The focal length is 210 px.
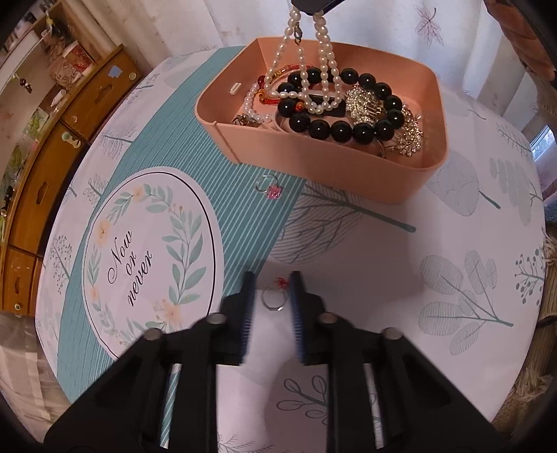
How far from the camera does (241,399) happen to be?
0.352ft

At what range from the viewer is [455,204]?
0.388ft

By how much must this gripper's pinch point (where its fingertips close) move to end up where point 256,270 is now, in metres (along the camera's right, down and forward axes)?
(-0.011, -0.001, 0.006)

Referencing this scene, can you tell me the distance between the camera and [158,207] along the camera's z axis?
0.173m

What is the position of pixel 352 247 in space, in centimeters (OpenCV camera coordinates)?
(5.0, 1.8, 12.8)

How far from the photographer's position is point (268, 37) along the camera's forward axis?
0.510ft

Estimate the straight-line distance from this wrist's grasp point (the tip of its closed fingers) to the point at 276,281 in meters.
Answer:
0.005

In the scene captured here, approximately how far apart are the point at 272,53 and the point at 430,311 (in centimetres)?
26.6

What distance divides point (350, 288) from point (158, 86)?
38.2 cm

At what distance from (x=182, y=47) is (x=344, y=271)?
0.656 meters

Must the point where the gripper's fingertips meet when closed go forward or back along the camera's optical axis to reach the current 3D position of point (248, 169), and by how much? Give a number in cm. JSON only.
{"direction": "forward", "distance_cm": 3.4}

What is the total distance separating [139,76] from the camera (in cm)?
56.9

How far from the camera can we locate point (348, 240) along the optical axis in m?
0.130

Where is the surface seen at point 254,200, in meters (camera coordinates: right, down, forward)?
(-0.014, -0.014, 0.154)

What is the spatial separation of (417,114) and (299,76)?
0.112 metres

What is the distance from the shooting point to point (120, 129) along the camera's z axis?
250mm

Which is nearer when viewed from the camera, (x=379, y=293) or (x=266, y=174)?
(x=379, y=293)

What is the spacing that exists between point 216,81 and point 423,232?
0.636 ft

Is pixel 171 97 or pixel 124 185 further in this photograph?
pixel 171 97

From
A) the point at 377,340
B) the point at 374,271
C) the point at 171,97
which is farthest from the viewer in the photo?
the point at 171,97

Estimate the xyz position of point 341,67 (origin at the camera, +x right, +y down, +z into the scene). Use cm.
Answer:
(6.6, -14.6, 16.2)

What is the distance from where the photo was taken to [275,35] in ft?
1.141

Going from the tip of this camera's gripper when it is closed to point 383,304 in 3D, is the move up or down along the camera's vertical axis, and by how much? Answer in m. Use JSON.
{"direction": "down", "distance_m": 0.018}

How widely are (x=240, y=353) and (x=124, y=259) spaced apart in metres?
0.161

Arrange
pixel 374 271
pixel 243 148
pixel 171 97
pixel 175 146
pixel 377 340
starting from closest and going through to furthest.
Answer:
pixel 377 340 < pixel 374 271 < pixel 243 148 < pixel 175 146 < pixel 171 97

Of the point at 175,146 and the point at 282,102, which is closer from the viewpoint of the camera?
the point at 282,102

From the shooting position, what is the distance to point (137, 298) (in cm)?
14.9
